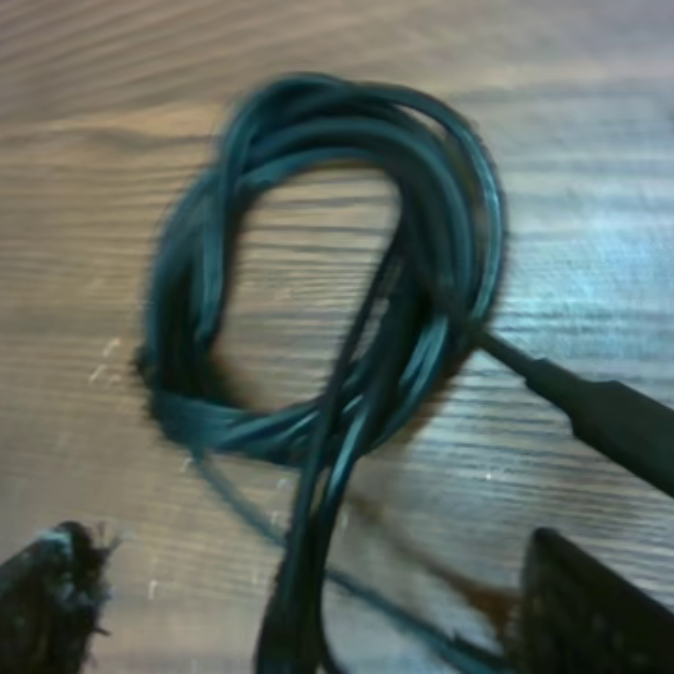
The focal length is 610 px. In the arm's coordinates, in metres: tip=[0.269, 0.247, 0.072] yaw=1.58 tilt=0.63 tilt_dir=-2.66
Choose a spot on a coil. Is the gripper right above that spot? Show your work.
Coil: pixel (324, 263)
Spot straight below the gripper: (409, 490)
Offset right in the image ≈ -0.025 m
Offset up in the image ≈ 0.067 m
Image right, in the arm's axes = (cos(yaw), sin(yaw)) = (cos(1.58), sin(1.58)) = (-0.009, 1.000)
Image up, in the arm's axes = (-sin(yaw), cos(yaw)) = (-1.000, -0.009)
Move = offset right × image right + offset up × image up = -0.025 × (-0.009, 1.000) + 0.067 × (-1.000, -0.009) = (-0.067, -0.026) m
Goal = tip + move = (0.269, 0.247) + (-0.067, -0.026) = (0.202, 0.221) m
Length of the move = √((-0.067)² + (-0.026)²) = 0.072 m
Lined up (within 0.02 m)? 0.072 ≥ 0.02, so no
